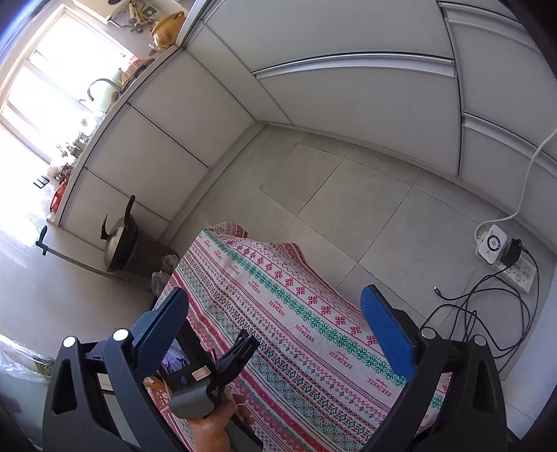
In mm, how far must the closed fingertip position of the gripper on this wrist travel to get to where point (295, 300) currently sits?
223

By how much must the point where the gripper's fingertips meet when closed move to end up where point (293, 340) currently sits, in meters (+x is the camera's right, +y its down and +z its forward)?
(0.028, 0.137, 0.174)

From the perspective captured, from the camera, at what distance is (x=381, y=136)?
54.0 centimetres

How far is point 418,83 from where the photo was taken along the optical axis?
27.3 cm

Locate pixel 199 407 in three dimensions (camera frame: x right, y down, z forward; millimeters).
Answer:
(-85, 201, 169)

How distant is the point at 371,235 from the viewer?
576 mm

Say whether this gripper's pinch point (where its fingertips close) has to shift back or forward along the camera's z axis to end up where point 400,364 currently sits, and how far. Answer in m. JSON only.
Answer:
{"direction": "back", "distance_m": 0.067}

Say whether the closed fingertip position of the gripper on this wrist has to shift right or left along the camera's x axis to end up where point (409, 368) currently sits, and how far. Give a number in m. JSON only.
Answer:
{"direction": "right", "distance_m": 0.049}

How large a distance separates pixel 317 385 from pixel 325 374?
0.85 inches

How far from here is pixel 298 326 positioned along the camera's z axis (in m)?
0.309

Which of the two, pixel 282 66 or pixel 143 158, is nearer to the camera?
pixel 282 66

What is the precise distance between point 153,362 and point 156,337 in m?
0.012

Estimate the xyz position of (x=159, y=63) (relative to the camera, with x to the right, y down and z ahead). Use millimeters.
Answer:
(-574, -827, 707)

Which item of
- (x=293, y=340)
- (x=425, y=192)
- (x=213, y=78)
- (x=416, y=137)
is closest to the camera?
(x=293, y=340)

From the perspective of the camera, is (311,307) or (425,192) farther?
(425,192)

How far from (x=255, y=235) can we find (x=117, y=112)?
3.091ft

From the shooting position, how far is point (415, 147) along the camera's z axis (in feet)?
1.494

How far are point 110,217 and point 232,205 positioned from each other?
733 mm

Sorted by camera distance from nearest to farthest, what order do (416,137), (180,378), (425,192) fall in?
1. (180,378)
2. (416,137)
3. (425,192)

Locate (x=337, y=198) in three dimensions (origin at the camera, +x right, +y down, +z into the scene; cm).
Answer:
(21.4, -10.9, 70.7)

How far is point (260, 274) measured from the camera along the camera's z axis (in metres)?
0.405

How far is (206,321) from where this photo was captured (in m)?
0.426

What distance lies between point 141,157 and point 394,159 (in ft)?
3.812

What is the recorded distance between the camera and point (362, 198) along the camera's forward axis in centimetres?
64.6

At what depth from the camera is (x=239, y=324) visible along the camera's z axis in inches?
14.97

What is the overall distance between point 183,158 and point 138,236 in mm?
486

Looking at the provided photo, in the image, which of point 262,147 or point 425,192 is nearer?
point 425,192
